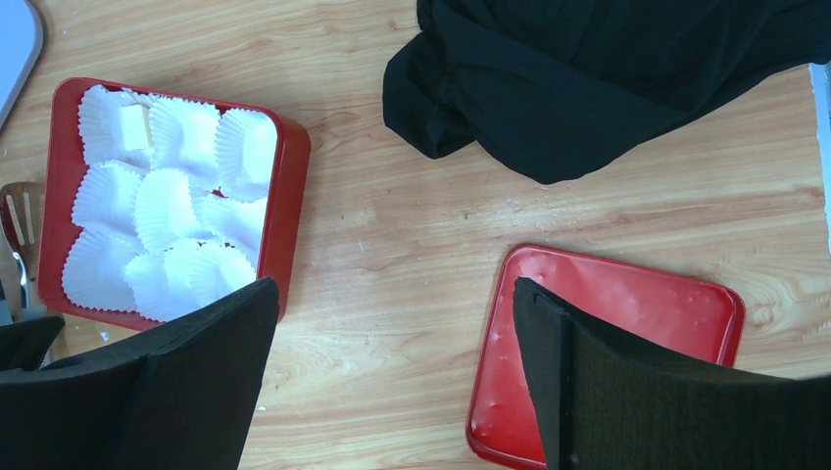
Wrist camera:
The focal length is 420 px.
If the robot kept only the right half of the image, would the part of the black cloth @ (558, 80) still be visible?
Yes
Of the left or right border of the picture, which does the black cloth @ (558, 80) sit nearer to?
Right
